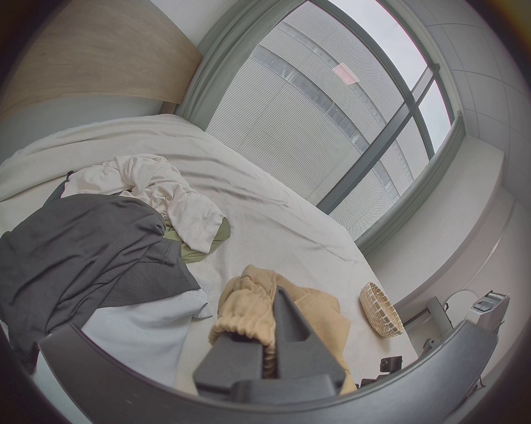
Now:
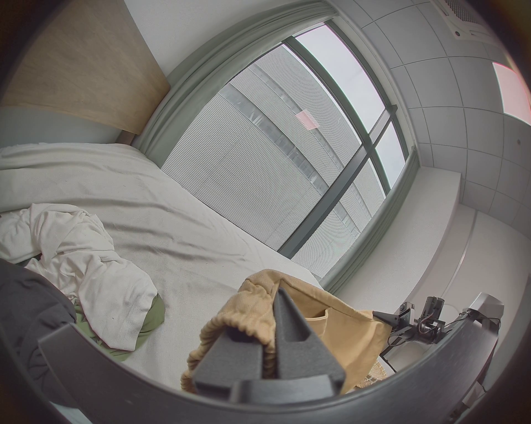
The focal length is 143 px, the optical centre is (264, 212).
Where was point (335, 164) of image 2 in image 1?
[377, 121]
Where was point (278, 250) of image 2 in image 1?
[317, 205]
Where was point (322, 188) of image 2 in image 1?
[363, 147]
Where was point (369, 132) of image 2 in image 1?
[412, 89]
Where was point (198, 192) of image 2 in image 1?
[241, 150]
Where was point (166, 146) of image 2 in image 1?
[207, 110]
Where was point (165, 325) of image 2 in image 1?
[231, 239]
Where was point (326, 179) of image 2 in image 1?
[367, 137]
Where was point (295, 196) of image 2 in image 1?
[335, 153]
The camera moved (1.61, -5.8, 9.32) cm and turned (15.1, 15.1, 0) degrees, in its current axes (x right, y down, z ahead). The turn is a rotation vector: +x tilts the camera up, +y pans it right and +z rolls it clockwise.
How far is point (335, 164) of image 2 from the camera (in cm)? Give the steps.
Match in image 1: (377, 121)
Lens distortion: too large to triangulate
Depth ≈ 139.5 cm
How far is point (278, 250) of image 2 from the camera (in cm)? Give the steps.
Match in image 1: (317, 205)
Lens distortion: small
With the camera's turn undone = (317, 205) rotated by (-15.1, -15.1, 0) degrees = (278, 243)
Disparity in y = 243 − 250 = -7 px, too small to triangulate
Depth ≈ 146.6 cm
